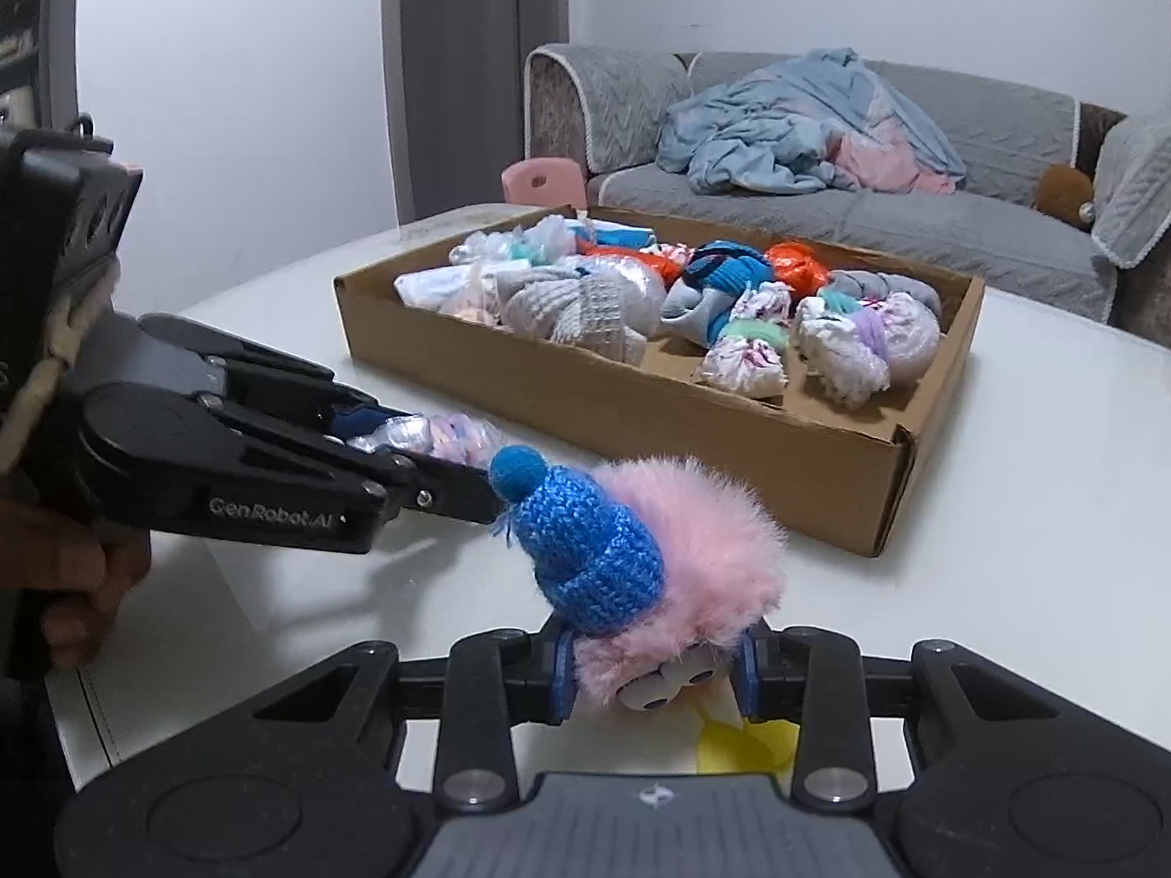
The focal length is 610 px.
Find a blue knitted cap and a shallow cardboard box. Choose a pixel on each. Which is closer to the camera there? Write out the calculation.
Blue knitted cap: at (596, 560), depth: about 10.3 cm
Shallow cardboard box: at (833, 474), depth: about 17.5 cm
Comparison: 10.3 < 17.5
Answer: blue knitted cap
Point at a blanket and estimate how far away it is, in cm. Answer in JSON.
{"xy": [811, 122], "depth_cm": 115.6}
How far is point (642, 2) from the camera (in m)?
1.543
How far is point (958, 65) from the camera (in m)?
1.205
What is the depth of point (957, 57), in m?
1.192
